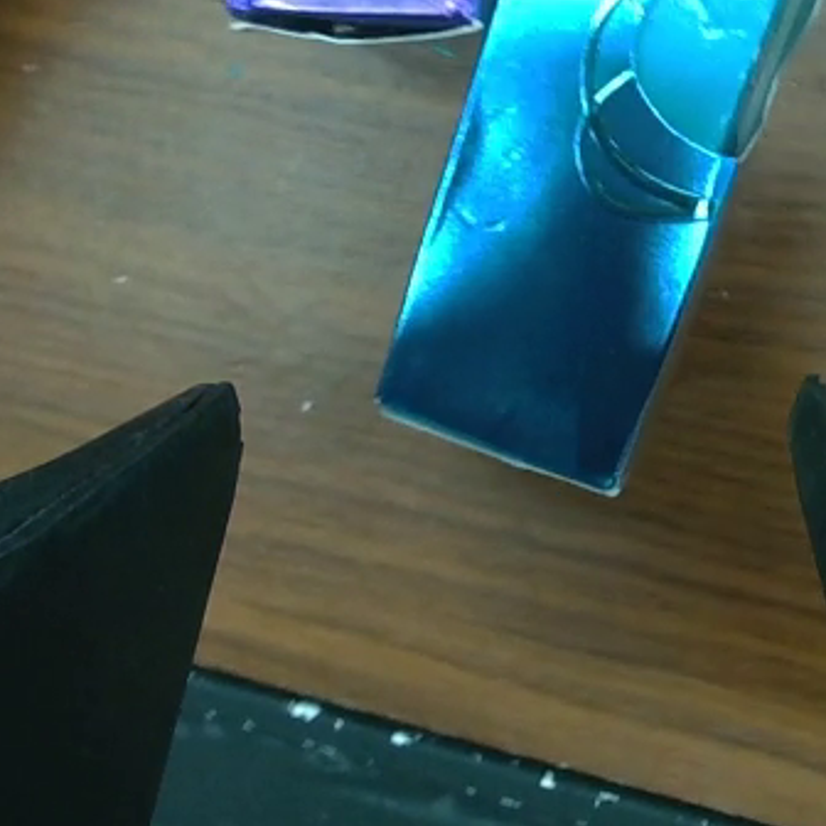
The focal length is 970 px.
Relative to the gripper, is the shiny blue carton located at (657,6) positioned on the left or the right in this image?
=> right
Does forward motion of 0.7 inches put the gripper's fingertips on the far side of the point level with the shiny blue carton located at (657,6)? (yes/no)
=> no
